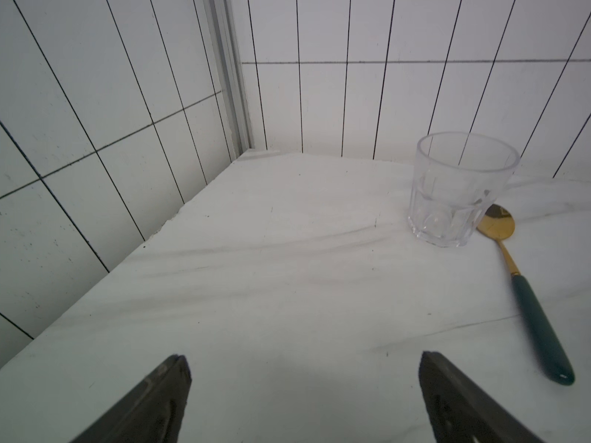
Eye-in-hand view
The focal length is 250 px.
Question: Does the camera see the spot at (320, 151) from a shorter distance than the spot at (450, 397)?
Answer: No

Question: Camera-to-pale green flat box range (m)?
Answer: No pale green flat box in view

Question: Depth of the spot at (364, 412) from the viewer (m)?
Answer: 0.159 metres

